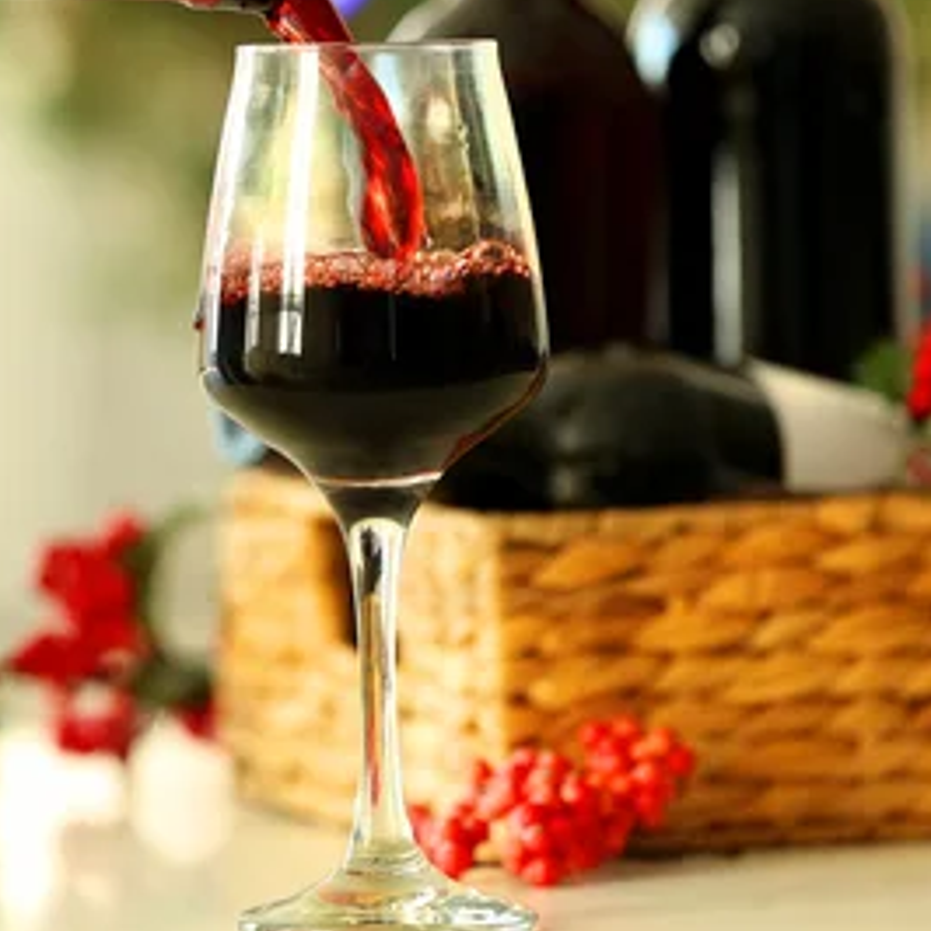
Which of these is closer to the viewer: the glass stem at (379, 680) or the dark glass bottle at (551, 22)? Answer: the glass stem
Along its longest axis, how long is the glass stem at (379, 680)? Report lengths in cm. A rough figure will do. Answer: 9 cm
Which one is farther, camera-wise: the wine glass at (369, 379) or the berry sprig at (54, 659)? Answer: the berry sprig
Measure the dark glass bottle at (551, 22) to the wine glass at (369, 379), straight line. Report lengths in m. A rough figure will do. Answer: 0.24 m
